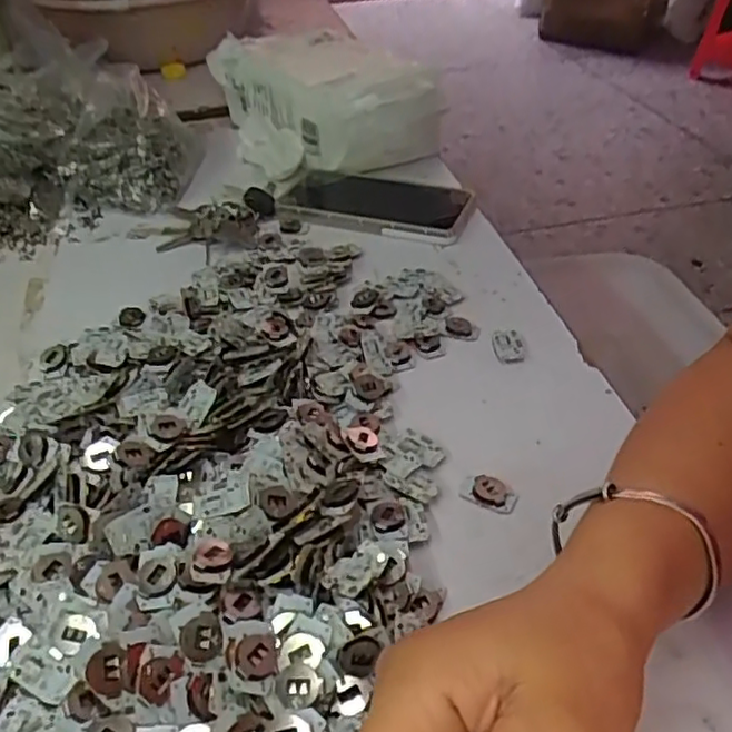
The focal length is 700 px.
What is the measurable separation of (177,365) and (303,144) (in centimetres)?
29.5

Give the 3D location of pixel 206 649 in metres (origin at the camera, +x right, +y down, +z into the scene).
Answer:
(-0.068, 0.121, 0.300)

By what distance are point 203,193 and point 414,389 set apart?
33.6cm

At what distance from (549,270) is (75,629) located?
624 millimetres

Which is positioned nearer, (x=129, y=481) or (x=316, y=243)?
(x=129, y=481)

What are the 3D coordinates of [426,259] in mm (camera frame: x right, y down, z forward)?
(48, -84, 553)

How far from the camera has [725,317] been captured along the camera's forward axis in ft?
5.70

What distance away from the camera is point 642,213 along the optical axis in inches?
78.85

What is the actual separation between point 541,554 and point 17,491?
0.924ft

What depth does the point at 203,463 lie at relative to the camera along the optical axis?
39.1cm

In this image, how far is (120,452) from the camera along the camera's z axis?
15.10 inches

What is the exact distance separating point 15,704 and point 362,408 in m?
0.23

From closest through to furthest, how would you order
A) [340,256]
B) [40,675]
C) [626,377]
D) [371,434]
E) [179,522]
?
[40,675] < [179,522] < [371,434] < [340,256] < [626,377]

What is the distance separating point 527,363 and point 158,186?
0.39 m

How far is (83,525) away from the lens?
353mm

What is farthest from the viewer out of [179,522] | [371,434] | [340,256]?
[340,256]

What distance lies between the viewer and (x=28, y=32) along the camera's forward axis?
81.0 cm

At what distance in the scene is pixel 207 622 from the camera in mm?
303

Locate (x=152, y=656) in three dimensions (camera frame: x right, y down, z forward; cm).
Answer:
(-8.9, 12.2, 29.4)

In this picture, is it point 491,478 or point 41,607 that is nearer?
point 41,607

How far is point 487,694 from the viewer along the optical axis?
204 mm

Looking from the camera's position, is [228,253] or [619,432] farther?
[228,253]

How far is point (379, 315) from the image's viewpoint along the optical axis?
505 mm
